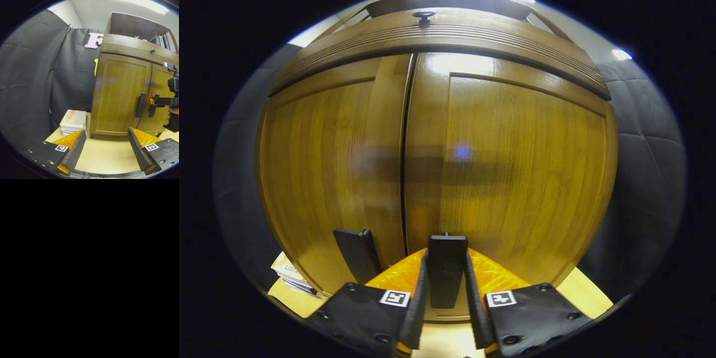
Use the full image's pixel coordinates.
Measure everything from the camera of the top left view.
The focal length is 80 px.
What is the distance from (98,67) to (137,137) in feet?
1.12

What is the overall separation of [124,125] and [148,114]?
0.15m

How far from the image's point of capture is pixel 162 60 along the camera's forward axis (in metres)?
0.26

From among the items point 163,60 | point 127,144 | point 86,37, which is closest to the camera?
point 163,60

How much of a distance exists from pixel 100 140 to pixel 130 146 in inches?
8.32

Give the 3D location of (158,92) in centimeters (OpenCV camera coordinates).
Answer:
(35.4, 1.5, 30.3)

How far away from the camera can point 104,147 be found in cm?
35.6

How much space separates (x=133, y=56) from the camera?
32.7 centimetres

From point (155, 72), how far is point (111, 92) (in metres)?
0.27

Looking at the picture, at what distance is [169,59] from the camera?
23.8cm

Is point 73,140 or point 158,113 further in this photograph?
point 158,113

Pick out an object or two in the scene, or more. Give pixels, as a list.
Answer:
- small knob [153,50]
- open shelf [135,26]
- light wooden table [105,157]
- wooden shoe cabinet [121,92]

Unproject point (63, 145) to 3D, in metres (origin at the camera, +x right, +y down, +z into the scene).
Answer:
(-0.041, 0.085, 0.080)

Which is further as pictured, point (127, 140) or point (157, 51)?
point (127, 140)

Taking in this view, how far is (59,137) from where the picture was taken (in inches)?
16.47

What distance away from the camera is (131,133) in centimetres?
10.3

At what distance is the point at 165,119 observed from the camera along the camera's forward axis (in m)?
0.29

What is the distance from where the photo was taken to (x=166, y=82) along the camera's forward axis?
0.27m
